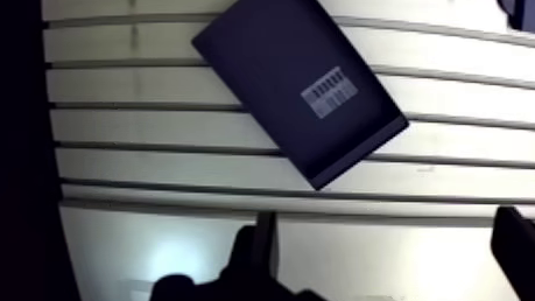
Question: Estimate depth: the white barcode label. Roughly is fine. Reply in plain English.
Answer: It's 47cm away.

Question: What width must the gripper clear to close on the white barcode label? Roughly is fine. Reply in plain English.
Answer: Best guess: 5cm.

